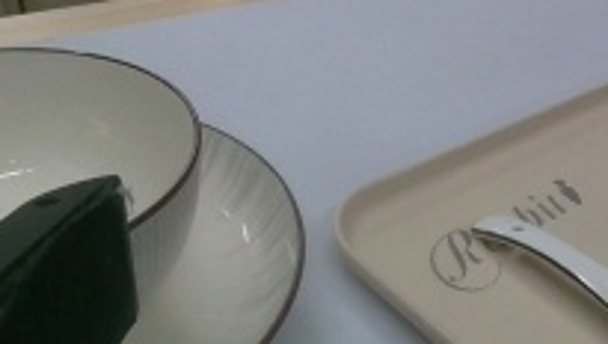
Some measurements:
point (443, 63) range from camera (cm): 41
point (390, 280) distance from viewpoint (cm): 24
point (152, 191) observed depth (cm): 22
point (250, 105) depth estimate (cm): 35
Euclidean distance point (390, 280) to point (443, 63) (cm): 21
